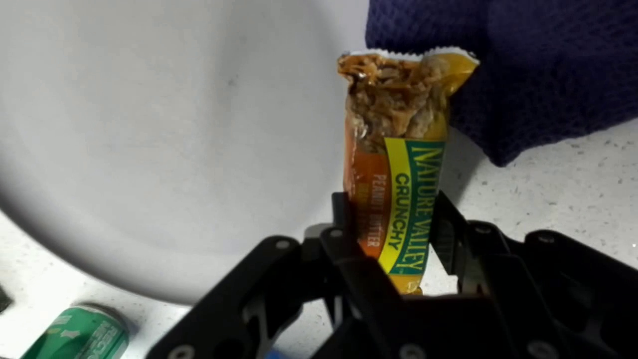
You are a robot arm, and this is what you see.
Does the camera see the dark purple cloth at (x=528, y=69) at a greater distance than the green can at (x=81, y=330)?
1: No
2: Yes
1
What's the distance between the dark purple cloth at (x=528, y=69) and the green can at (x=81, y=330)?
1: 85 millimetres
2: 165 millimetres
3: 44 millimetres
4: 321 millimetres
4
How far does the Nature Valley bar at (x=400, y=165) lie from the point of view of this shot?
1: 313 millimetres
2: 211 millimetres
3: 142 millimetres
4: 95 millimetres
3
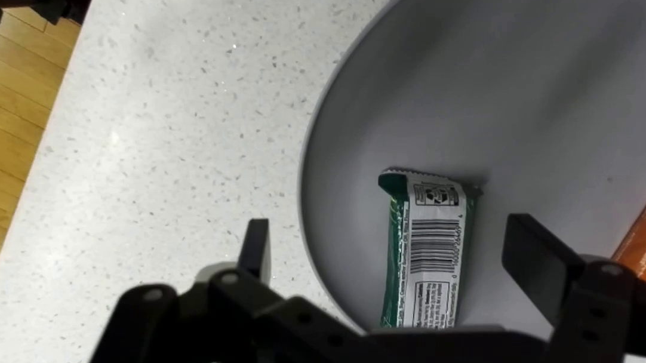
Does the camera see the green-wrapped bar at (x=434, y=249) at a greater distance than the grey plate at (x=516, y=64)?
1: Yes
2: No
1
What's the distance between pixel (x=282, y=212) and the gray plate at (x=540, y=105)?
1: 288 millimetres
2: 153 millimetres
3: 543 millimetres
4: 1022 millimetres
2
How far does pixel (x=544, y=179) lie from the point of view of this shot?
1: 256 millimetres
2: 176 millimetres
1
